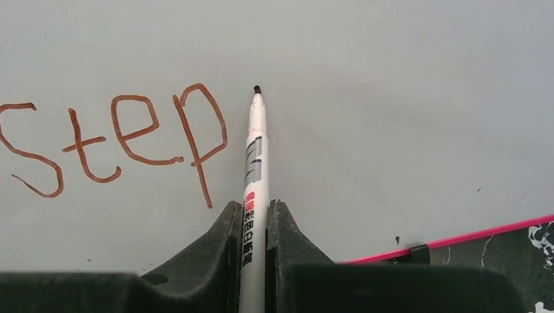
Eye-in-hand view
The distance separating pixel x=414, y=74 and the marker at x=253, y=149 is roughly 96 mm.
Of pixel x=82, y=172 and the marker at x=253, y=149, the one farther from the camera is pixel x=82, y=172.
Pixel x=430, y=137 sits 215 mm from the camera.
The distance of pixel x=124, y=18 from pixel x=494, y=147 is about 213 mm.
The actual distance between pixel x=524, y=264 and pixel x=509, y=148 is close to 116 mm.
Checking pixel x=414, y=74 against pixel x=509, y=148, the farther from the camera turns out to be pixel x=509, y=148.
